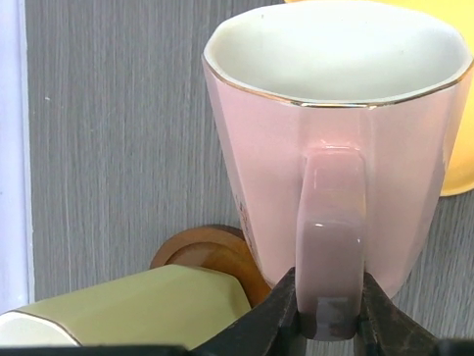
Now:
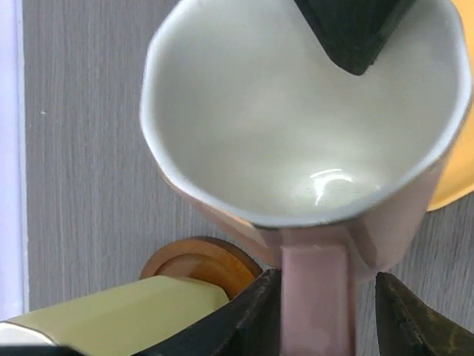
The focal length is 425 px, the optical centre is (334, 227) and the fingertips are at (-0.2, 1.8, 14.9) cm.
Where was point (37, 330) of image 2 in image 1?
[49, 319]
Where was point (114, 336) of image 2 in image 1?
[127, 326]
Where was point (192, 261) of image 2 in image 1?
[204, 250]
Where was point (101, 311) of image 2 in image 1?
[114, 299]
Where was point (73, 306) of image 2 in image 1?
[84, 296]
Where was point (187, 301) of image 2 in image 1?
[201, 290]
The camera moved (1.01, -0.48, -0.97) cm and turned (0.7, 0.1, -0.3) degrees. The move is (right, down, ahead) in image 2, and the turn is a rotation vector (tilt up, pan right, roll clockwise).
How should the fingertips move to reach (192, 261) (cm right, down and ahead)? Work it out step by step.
In image 1: (204, 250)
Lens distortion: small
Corrected for the turn = (204, 250) rotated by (-0.7, -0.1, 0.3) degrees = (203, 255)
Shift in x = 203 - 192 = 11 px
Pixels from centre = 203 - 334 = -131 px
Depth = (focal length * move right - pixels from centre * move ahead) / shift = (425 * 1.01 - (-131) * (-0.97)) / 11 = (429.25 - 127.07) / 11 = 302.18 / 11 = 27.5 cm
Right of the camera = (x - centre x) * depth / focal length = (192 - 334) * 27.5 / 425 = -9.2 cm
Down from the camera = (y - centre y) * depth / focal length = (261 - 227) * 27.5 / 425 = 2.2 cm
From the fingertips = (right, down, depth) - fingertips = (-9.2, 2.2, 27.5) - (-0.2, 1.8, 14.9) = (-9.0, 0.4, 12.6) cm
Would the fingertips close on that exact spot? no
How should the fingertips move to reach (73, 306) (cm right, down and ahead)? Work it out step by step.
In image 1: (84, 296)
Lens distortion: small
Corrected for the turn = (84, 296) rotated by (-0.7, -0.1, 0.3) degrees = (82, 300)
Shift in x = 82 - 73 = 9 px, too small to triangulate
Depth ≈ 18.5 cm
Right of the camera ≈ -11.5 cm
Down from the camera ≈ 3.5 cm
From the fingertips = (right, down, depth) - fingertips = (-11.5, 3.5, 18.5) - (-0.2, 1.8, 14.9) = (-11.3, 1.7, 3.6) cm
Would the fingertips close on that exact spot? no
